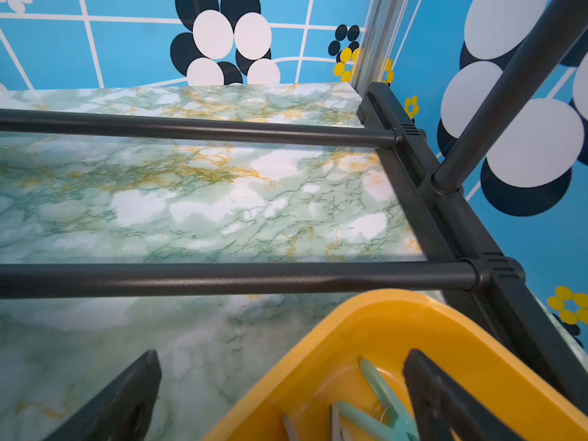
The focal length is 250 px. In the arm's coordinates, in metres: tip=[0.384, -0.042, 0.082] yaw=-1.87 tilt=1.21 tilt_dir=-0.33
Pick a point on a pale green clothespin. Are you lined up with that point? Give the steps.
Pale green clothespin: at (385, 406)
Where the gripper would land, going straight down: (286, 371)
Error right in the image ≈ 0.064 m
Error up in the image ≈ -0.001 m
Image right, in the arm's axes = (cos(yaw), sin(yaw)) = (cos(-1.87), sin(-1.87)) = (-0.295, -0.956)
Image up, in the arm's axes = (-sin(yaw), cos(yaw)) = (0.956, -0.295)
Move = error right × image right + error up × image up = 0.064 × (-0.295, -0.956) + (-0.001) × (0.956, -0.295) = (-0.020, -0.061) m
Target = tip + move = (0.384, -0.042) + (-0.020, -0.061) = (0.364, -0.103) m
Distance to move = √((-0.020)² + (-0.061)²) = 0.064 m
Lined up (within 0.02 m)? 0.064 ≥ 0.02, so no
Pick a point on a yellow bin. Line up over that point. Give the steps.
Yellow bin: at (388, 308)
Where the gripper would land, going straight down: (286, 371)
Error right in the image ≈ 0.054 m
Error up in the image ≈ 0.030 m
Image right, in the arm's axes = (cos(yaw), sin(yaw)) = (cos(-1.87), sin(-1.87)) = (-0.295, -0.956)
Image up, in the arm's axes = (-sin(yaw), cos(yaw)) = (0.956, -0.295)
Move = error right × image right + error up × image up = 0.054 × (-0.295, -0.956) + 0.030 × (0.956, -0.295) = (0.013, -0.060) m
Target = tip + move = (0.384, -0.042) + (0.013, -0.060) = (0.397, -0.102) m
Distance to move = √(0.013² + (-0.060)²) = 0.061 m
Lined up before moving (within 0.02 m)? 0.061 ≥ 0.02, so no
